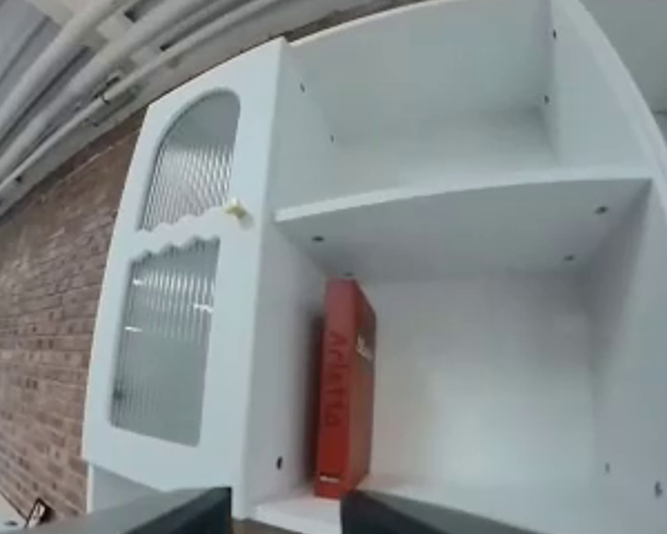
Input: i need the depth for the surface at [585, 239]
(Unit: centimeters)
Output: 38.3 centimeters
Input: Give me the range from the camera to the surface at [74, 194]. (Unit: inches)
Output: 52.7 inches
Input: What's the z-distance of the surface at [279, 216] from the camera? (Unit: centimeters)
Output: 39.0 centimeters
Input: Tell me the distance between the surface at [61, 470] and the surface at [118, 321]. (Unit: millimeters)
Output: 960 millimeters
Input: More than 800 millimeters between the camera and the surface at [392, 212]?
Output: No
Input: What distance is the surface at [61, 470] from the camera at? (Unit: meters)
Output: 0.804 meters
